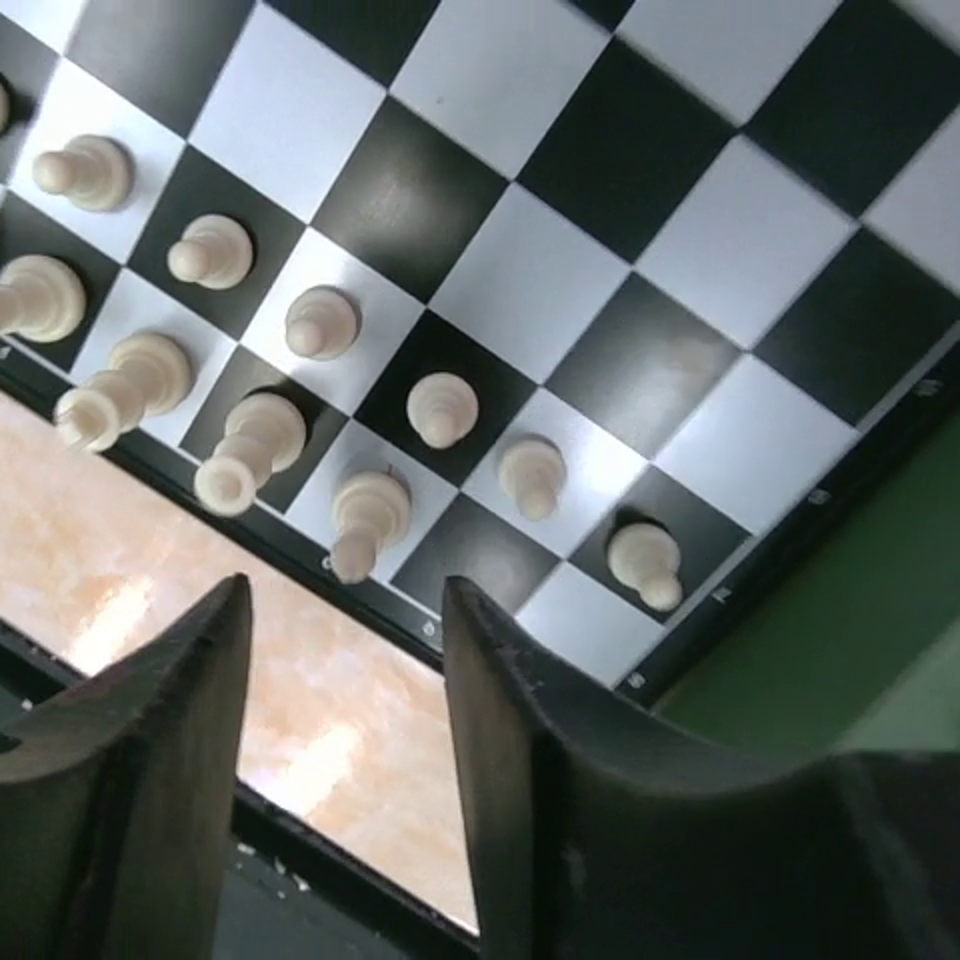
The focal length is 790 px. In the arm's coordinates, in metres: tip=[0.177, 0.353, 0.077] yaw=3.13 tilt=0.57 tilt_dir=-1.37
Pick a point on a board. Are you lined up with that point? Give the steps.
Board: at (699, 235)
Going straight down, the gripper lands at: (360, 555)
Error right in the image ≈ 0.066 m
Error up in the image ≈ 0.066 m
Image right, in the arm's axes = (cos(yaw), sin(yaw)) = (cos(3.13), sin(3.13)) = (-1.000, 0.012)
Image up, in the arm's axes = (-sin(yaw), cos(yaw)) = (-0.012, -1.000)
Move = error right × image right + error up × image up = 0.066 × (-1.000, 0.012) + 0.066 × (-0.012, -1.000) = (-0.067, -0.065) m
Target = tip + move = (0.177, 0.353) + (-0.067, -0.065) = (0.110, 0.288) m
Distance to move = √((-0.067)² + (-0.065)²) = 0.093 m
Lined up (within 0.02 m)? 0.093 ≥ 0.02, so no
